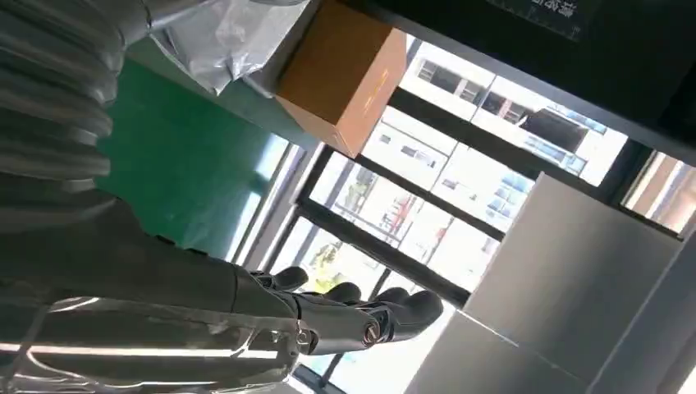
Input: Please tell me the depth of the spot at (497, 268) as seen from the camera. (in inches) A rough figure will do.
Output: Approx. 102in.
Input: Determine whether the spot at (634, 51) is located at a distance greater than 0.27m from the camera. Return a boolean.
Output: True
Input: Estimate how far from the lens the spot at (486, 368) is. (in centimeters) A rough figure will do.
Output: Approx. 259cm.
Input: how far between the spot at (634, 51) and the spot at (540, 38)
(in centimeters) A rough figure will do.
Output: Approx. 9cm.
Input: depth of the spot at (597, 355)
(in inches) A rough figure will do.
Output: Approx. 96in.
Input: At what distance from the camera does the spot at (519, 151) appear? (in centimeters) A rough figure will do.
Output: Approx. 268cm.
